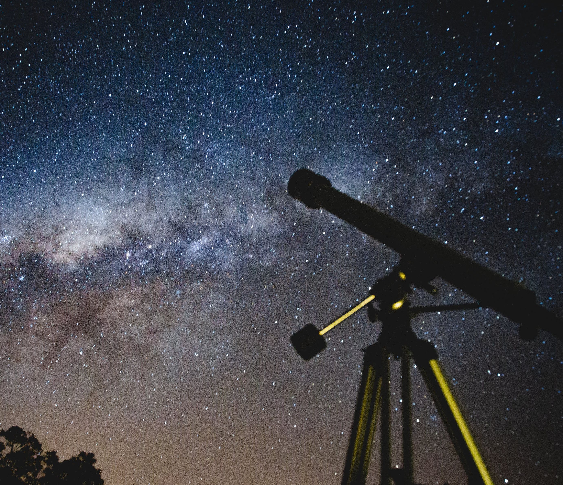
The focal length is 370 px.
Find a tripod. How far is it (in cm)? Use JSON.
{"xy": [379, 384], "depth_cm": 81.1}
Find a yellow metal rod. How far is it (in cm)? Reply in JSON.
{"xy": [347, 315], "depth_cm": 86.7}
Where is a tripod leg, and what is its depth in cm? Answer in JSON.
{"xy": [365, 417], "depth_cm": 77.6}
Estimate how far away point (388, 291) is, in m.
0.877
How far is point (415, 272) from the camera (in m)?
0.846
